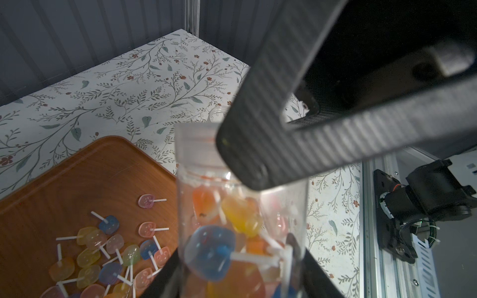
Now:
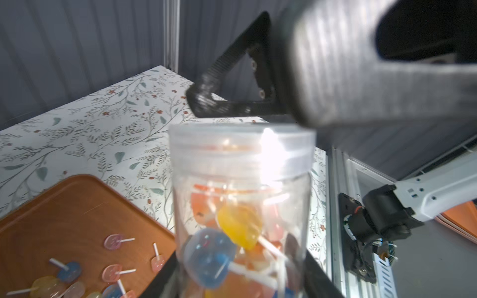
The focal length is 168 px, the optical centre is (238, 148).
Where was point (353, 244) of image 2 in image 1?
[390, 223]
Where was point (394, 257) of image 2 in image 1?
[435, 239]
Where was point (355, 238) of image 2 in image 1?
[392, 217]
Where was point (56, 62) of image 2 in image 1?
[79, 20]
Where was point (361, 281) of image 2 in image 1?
[397, 260]
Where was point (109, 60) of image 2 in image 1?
[130, 21]
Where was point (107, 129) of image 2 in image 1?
[133, 93]
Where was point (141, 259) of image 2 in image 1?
[173, 219]
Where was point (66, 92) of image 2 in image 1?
[91, 54]
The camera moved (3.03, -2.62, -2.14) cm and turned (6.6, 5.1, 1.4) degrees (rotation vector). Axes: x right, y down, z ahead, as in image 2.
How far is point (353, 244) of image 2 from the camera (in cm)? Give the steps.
Match in image 1: (390, 223)
Lens distortion: small, but non-square pixels can throw off triangulation
Depth by eye: about 39.3 cm
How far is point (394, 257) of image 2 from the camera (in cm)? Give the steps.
Match in image 1: (435, 239)
Lens distortion: small, but non-square pixels can throw off triangulation
Depth by eye: about 41.2 cm
